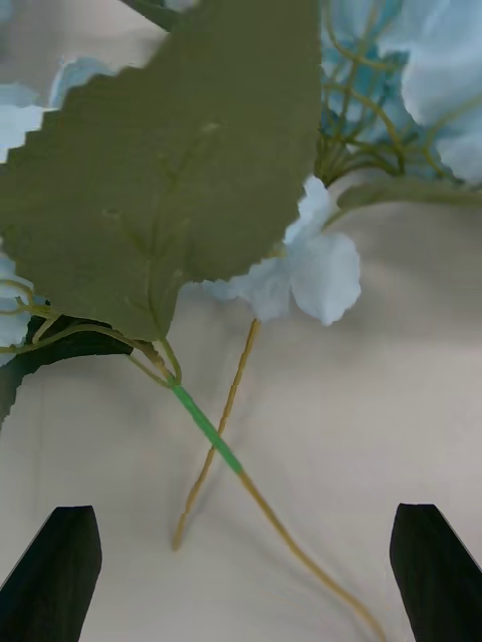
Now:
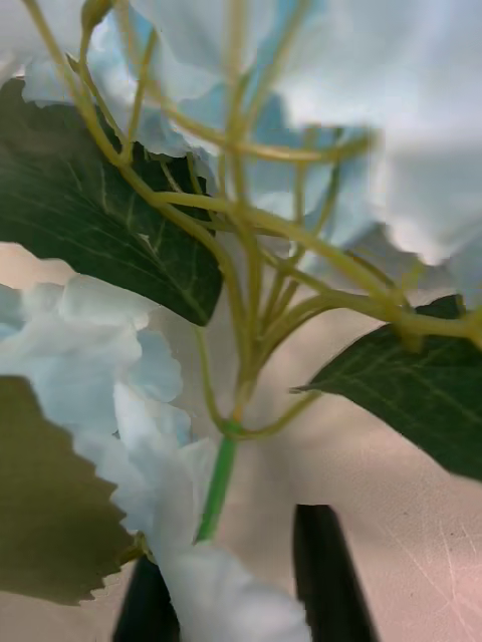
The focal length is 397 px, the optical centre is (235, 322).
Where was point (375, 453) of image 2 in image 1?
[367, 277]
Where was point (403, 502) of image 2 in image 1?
[378, 306]
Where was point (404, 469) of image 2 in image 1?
[382, 288]
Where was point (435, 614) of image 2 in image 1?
[383, 372]
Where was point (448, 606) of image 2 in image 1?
[391, 367]
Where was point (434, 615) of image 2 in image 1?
[382, 372]
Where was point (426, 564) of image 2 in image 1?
[383, 343]
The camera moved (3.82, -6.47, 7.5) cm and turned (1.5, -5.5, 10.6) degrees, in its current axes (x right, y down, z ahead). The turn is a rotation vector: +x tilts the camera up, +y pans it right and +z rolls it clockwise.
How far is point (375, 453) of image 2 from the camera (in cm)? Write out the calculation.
Match in image 1: (367, 277)
Lens distortion: small
Without the rotation = (367, 277) rotated by (-1.5, 5.5, -10.6) degrees = (400, 258)
Shift in y = 258 - 453 = -195 px
Pixels from centre = 258 - 322 = -64 px
Depth = (focal length * move down - pixels from centre * move ahead) / shift = (397 * (-6.47) - (-64) * 7.5) / (-195) = (-2568.59 - (-480)) / (-195) = -2088.59 / (-195) = 10.7 cm
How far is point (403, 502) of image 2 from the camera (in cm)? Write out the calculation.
Match in image 1: (378, 306)
Lens distortion: small
Without the rotation = (378, 306) rotated by (-1.5, 5.5, -10.6) degrees = (418, 285)
Shift in y = 285 - 502 = -217 px
Pixels from centre = 285 - 322 = -37 px
Depth = (focal length * move down - pixels from centre * move ahead) / shift = (397 * (-6.47) - (-37) * 7.5) / (-217) = (-2568.59 - (-277.5)) / (-217) = -2291.09 / (-217) = 10.6 cm
